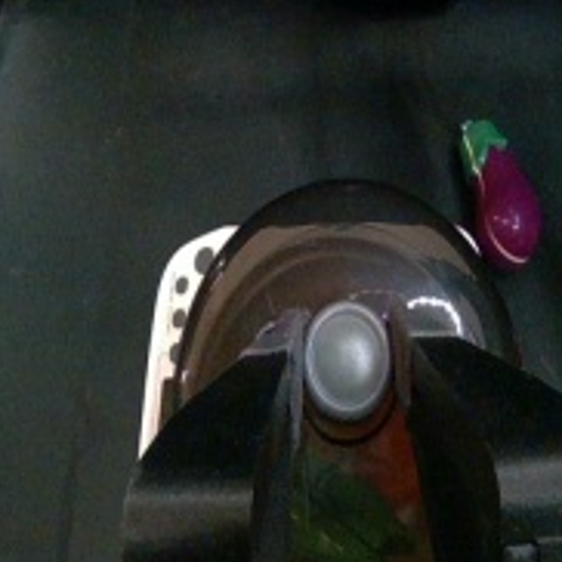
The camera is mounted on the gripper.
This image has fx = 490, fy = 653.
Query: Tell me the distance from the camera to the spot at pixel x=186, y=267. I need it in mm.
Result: Approximately 294 mm
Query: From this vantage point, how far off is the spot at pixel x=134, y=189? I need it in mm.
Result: Approximately 331 mm
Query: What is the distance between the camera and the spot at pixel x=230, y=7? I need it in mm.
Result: Approximately 383 mm
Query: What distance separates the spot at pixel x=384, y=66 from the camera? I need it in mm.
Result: Approximately 352 mm
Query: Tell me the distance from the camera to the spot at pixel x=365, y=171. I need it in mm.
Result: Approximately 321 mm
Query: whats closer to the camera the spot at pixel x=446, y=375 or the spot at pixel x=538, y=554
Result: The spot at pixel x=538, y=554
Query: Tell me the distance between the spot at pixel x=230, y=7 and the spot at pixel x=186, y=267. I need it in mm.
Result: Approximately 179 mm
